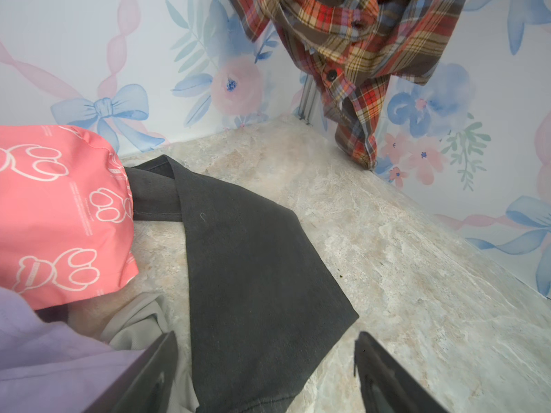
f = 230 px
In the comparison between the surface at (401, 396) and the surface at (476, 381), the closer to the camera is the surface at (401, 396).
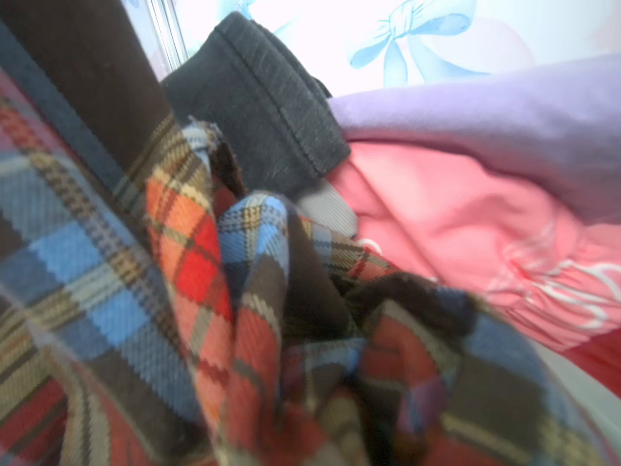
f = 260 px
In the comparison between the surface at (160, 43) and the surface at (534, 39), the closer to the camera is the surface at (534, 39).
